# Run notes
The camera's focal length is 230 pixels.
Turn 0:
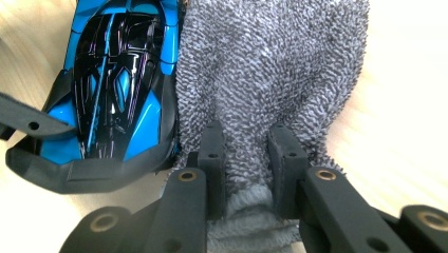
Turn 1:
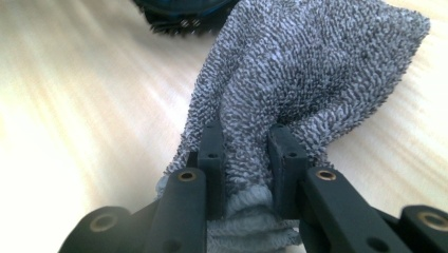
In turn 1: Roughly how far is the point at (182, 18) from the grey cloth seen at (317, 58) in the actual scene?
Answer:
about 84 mm
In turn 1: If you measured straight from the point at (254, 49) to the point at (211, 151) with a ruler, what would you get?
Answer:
about 44 mm
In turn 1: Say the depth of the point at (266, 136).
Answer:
about 86 mm
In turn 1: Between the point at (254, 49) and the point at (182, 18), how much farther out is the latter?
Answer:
about 47 mm
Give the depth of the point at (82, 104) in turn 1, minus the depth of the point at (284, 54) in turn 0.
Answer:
58 mm
